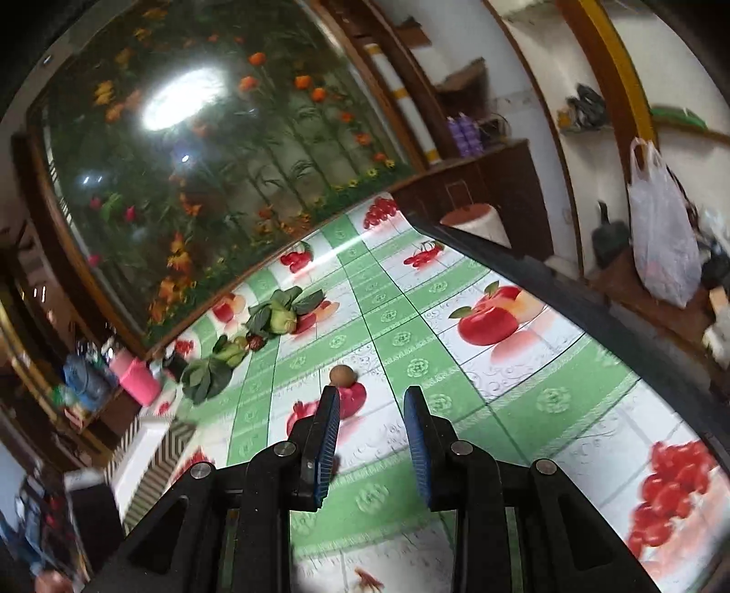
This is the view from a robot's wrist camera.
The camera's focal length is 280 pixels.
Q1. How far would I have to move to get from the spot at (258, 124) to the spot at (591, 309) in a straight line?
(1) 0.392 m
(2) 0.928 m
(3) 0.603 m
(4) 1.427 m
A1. 4

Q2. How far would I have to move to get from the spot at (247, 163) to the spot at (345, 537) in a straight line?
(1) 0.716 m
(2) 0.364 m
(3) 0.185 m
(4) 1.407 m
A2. 4

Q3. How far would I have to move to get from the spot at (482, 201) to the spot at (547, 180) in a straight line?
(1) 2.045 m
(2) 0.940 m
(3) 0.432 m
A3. 3

